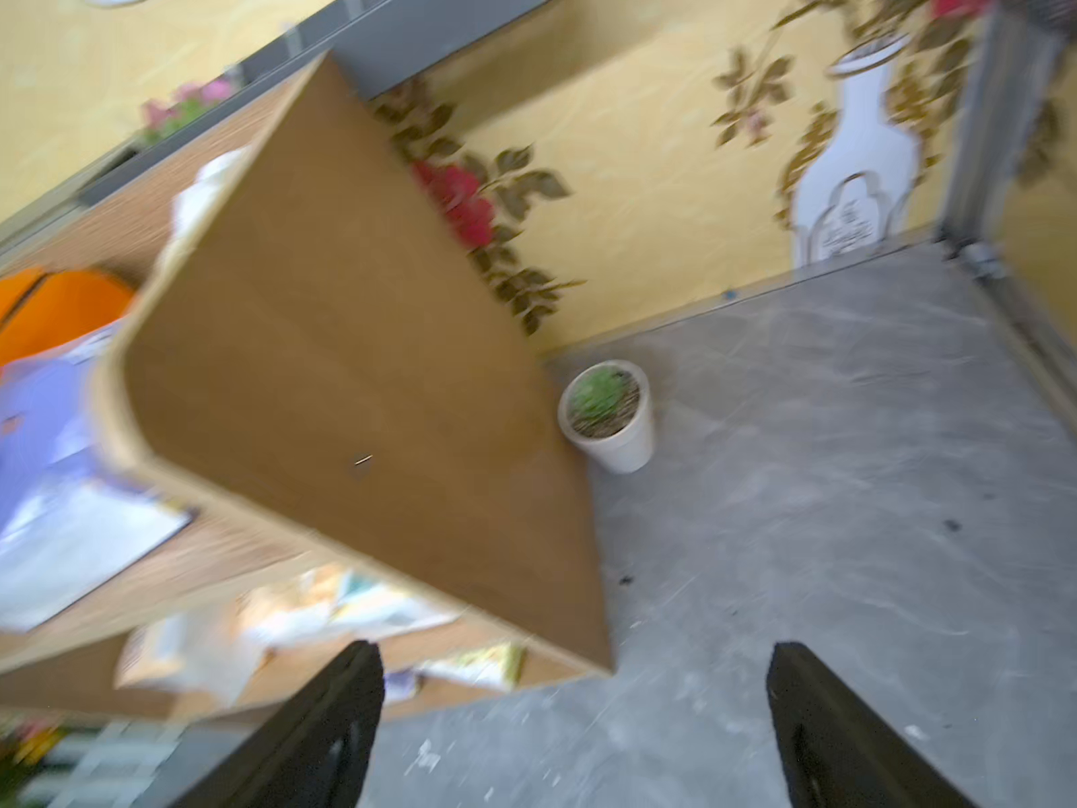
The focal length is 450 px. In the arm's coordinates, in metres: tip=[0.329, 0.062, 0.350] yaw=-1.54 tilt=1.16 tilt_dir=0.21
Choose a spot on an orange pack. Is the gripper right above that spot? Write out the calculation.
Orange pack: pixel (35, 310)
Where the gripper would land: (747, 753)
Gap right in the picture ≈ -0.321 m
Gap up in the picture ≈ 0.188 m
Picture right, in the arm's axes = (cos(yaw), sin(yaw)) = (cos(-1.54), sin(-1.54)) = (0.031, -1.000)
Picture up, in the arm's axes = (-sin(yaw), cos(yaw)) = (1.000, 0.031)
Move = gap right * picture right + gap up * picture up = -0.321 * (0.031, -1.000) + 0.188 * (1.000, 0.031) = (0.178, 0.327) m
Goal = tip + move = (0.329, 0.062) + (0.178, 0.327) = (0.507, 0.389) m
Distance to move = sqrt(0.178^2 + 0.327^2) = 0.372 m
Lined up (within 0.02 m)? 0.372 >= 0.02, so no
